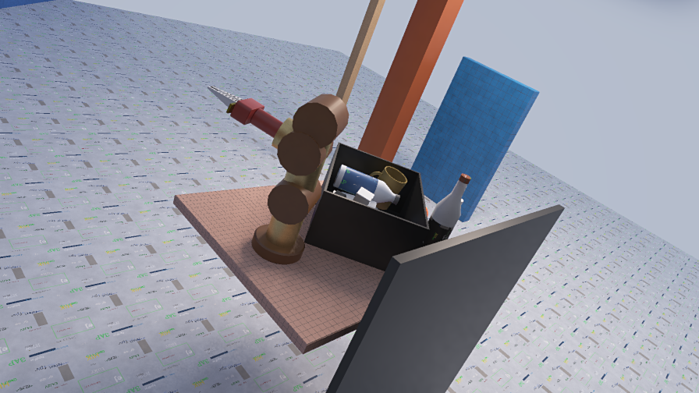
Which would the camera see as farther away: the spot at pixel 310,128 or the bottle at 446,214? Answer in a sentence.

Comparing the bottle at 446,214 and the spot at pixel 310,128, the more distant object is the bottle at 446,214.

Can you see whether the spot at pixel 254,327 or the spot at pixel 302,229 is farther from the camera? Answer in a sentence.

Comparing the spot at pixel 254,327 with the spot at pixel 302,229, the object at greater depth is the spot at pixel 254,327.

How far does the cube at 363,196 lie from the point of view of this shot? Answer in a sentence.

The cube at 363,196 appears at a camera distance of 133 cm.

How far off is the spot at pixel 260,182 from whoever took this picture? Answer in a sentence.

The camera is separated from the spot at pixel 260,182 by 285 cm.

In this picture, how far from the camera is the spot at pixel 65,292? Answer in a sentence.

The camera sees the spot at pixel 65,292 at a depth of 165 cm.

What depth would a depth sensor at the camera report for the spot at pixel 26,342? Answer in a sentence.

The camera sees the spot at pixel 26,342 at a depth of 144 cm.

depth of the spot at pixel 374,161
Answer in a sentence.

Relative to the camera, the spot at pixel 374,161 sits at a depth of 162 cm.

